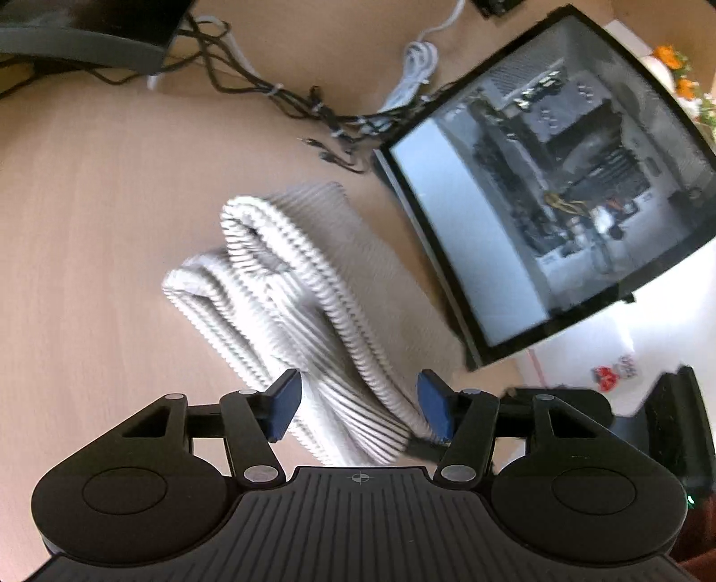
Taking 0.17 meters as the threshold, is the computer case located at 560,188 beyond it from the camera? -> yes
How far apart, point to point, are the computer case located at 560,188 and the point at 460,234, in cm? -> ~14.2 centimeters
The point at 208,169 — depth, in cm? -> ~25.0 centimeters
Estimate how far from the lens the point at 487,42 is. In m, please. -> ~0.389 meters
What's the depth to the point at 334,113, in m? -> ~0.419 meters
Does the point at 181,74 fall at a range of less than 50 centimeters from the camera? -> yes
